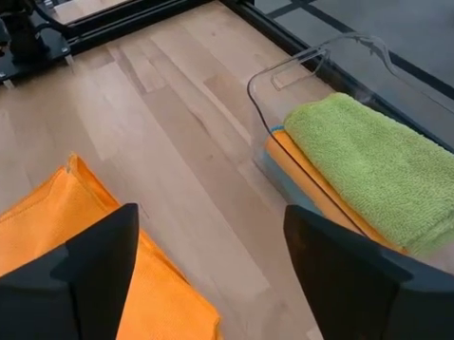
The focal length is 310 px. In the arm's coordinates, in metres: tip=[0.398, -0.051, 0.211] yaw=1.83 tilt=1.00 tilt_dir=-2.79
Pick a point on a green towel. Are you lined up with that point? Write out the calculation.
Green towel: at (411, 187)
Going straight down, the gripper lands at: (231, 329)
Offset right in the picture ~ 0.156 m
Offset up in the picture ~ 0.087 m
Picture right, in the arm's axes = (cos(yaw), sin(yaw)) = (cos(1.83), sin(1.83)) = (-0.256, 0.967)
Picture up, in the arm's axes = (-sin(yaw), cos(yaw)) = (-0.967, -0.256)
Move = offset right * picture right + offset up * picture up = 0.156 * (-0.256, 0.967) + 0.087 * (-0.967, -0.256) = (-0.124, 0.129) m
Target = tip + move = (0.398, -0.051) + (-0.124, 0.129) = (0.274, 0.078) m
Length of the move = sqrt((-0.124)**2 + 0.129**2) = 0.179 m
Lined up (within 0.02 m)? 0.179 >= 0.02, so no
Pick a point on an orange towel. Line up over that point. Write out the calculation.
Orange towel: at (169, 312)
Going straight down, the gripper lands at: (231, 329)
Offset right in the picture ~ -0.057 m
Offset up in the picture ~ 0.013 m
Picture right, in the arm's axes = (cos(yaw), sin(yaw)) = (cos(1.83), sin(1.83)) = (-0.256, 0.967)
Picture up, in the arm's axes = (-sin(yaw), cos(yaw)) = (-0.967, -0.256)
Move = offset right * picture right + offset up * picture up = -0.057 * (-0.256, 0.967) + 0.013 * (-0.967, -0.256) = (0.002, -0.058) m
Target = tip + move = (0.398, -0.051) + (0.002, -0.058) = (0.400, -0.109) m
Length of the move = sqrt(0.002**2 + (-0.058)**2) = 0.058 m
Lined up before moving (within 0.02 m)? 0.058 >= 0.02, so no
